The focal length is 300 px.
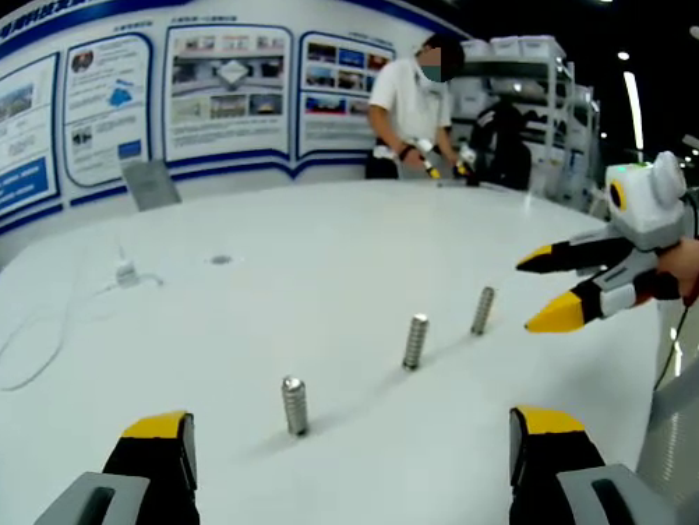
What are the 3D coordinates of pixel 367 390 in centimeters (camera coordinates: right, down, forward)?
(1.6, 11.2, 24.2)

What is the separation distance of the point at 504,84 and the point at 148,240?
3.87 meters

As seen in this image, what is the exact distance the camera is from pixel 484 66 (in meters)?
1.98

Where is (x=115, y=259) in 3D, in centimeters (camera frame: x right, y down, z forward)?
(-48.7, -1.3, 47.4)

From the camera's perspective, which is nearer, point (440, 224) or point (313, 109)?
point (440, 224)

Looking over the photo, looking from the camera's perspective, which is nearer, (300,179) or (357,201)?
(357,201)

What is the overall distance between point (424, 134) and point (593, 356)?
1.50 meters

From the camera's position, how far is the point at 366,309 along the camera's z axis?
0.36 m

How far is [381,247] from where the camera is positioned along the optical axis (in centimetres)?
54.9

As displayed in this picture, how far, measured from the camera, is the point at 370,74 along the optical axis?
2289 millimetres

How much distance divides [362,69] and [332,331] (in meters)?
2.62

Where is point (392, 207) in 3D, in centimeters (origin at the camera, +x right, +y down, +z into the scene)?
(12.8, -16.3, 85.8)

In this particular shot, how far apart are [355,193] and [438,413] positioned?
893 mm

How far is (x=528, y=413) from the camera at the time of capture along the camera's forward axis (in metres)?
0.09

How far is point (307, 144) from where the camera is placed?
2.28m

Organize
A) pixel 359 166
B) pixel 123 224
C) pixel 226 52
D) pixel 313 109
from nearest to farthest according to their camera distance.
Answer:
pixel 123 224 → pixel 226 52 → pixel 313 109 → pixel 359 166

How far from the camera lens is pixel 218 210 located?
0.80m

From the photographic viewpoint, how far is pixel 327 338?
30.6cm

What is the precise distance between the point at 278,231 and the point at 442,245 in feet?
1.14

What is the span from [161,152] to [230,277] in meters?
1.84

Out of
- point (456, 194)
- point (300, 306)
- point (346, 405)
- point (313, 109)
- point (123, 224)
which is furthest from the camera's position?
point (313, 109)

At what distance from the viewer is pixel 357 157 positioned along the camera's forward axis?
259.7cm

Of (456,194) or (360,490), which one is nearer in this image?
(360,490)
